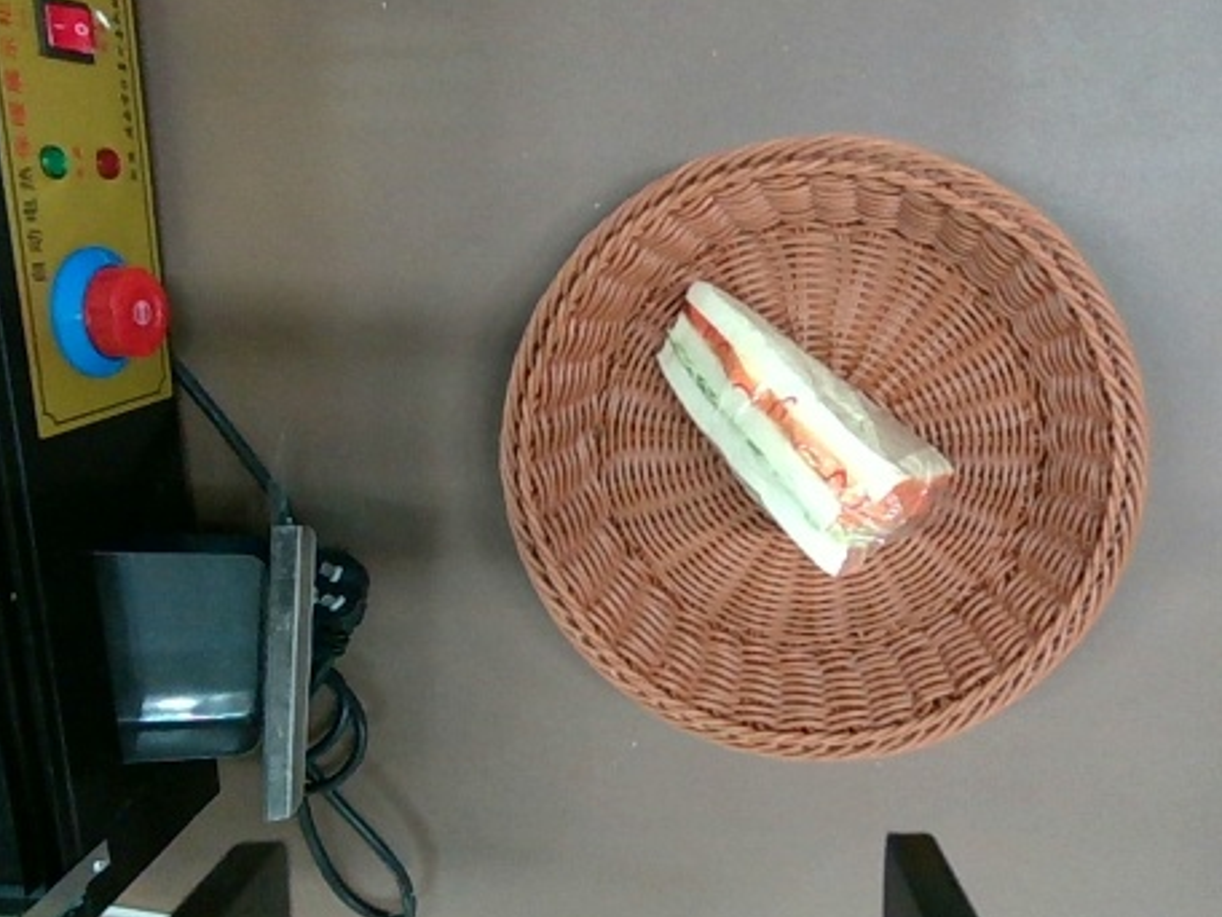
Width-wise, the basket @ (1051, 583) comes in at 291 millimetres.
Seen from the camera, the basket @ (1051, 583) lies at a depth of 493 millimetres.
